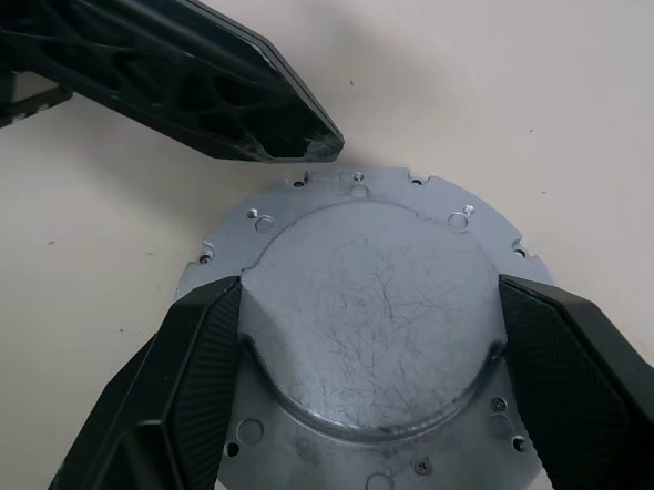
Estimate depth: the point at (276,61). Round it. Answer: approximately 9 centimetres
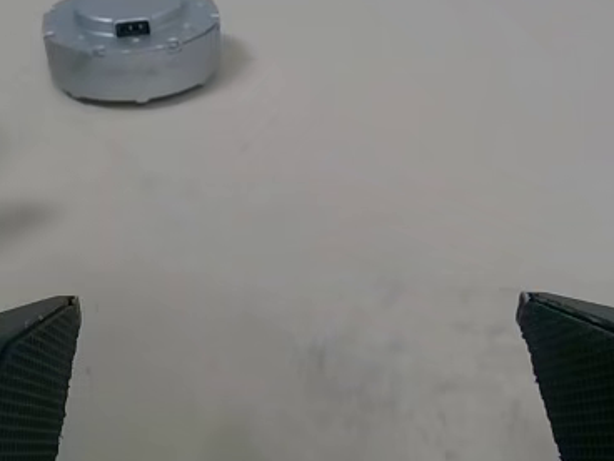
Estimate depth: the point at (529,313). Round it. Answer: approximately 10 centimetres
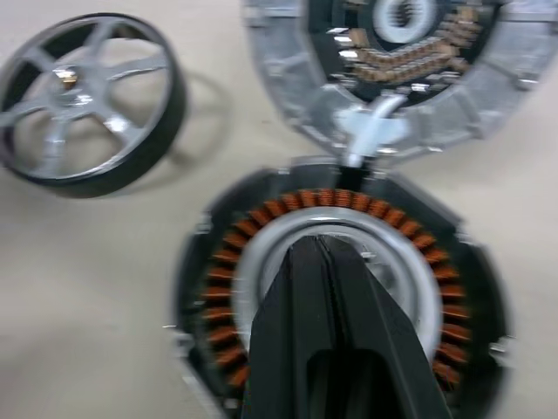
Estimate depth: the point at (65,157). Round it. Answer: approximately 16 centimetres
